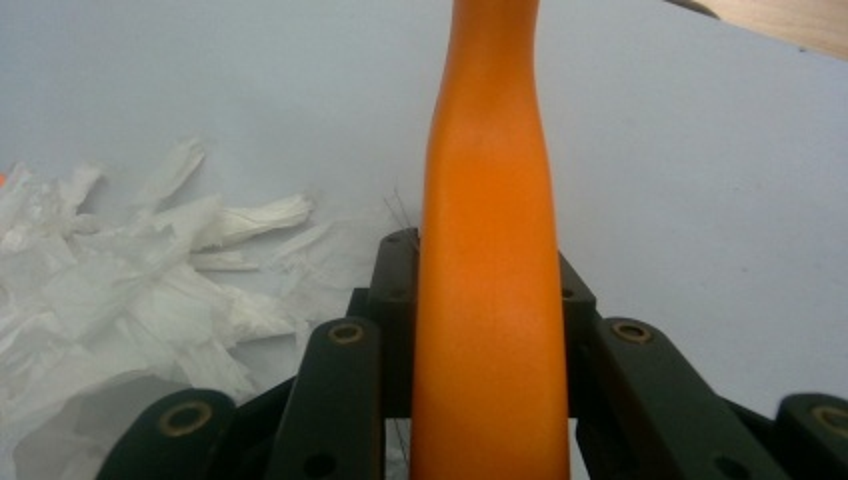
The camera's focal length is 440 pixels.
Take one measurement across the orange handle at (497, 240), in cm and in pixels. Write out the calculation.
Real size ≈ 2.3 cm
Endpoints: (423, 240), (555, 240)
Apparent size = 555 - 423 = 132 px
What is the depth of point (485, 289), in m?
0.072
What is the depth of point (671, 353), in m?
0.068
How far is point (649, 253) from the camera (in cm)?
15.7
